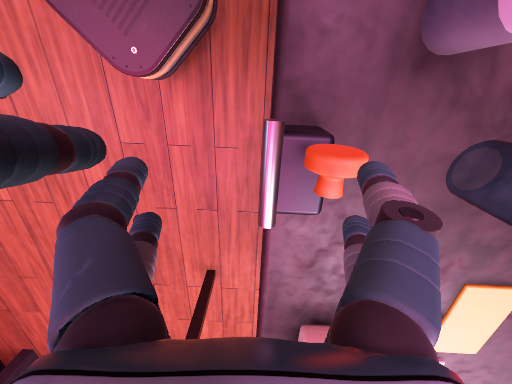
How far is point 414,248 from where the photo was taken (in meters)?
0.056

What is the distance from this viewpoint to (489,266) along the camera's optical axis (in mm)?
329

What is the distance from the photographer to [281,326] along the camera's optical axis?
0.406m

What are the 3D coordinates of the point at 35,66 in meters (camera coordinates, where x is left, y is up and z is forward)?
(0.979, 0.557, 0.940)

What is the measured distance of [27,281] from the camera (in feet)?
5.000

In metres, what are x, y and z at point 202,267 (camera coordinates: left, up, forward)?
(0.359, -0.506, 1.419)

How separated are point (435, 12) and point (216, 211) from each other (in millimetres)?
1146

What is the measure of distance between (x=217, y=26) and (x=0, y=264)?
81.79 inches

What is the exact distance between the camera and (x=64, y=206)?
1246 mm

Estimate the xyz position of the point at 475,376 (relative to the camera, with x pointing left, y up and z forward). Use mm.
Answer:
(-476, -400, 459)

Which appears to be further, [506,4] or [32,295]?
[32,295]

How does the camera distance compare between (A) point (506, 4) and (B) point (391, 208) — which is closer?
(B) point (391, 208)

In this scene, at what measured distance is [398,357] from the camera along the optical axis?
0.109ft

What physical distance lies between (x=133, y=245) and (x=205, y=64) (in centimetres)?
104.3

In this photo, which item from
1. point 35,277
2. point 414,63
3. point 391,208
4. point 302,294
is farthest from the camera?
point 35,277

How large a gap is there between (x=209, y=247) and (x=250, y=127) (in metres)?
0.785

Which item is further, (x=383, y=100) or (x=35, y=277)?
(x=35, y=277)

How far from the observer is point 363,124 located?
0.246m

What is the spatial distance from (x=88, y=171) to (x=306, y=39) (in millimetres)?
1339

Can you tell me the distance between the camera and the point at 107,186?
0.082m

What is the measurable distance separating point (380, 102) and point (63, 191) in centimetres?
157.1

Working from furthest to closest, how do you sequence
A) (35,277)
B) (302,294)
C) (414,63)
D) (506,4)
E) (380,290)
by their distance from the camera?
(35,277) → (302,294) → (414,63) → (506,4) → (380,290)

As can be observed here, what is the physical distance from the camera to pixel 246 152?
107.7 centimetres
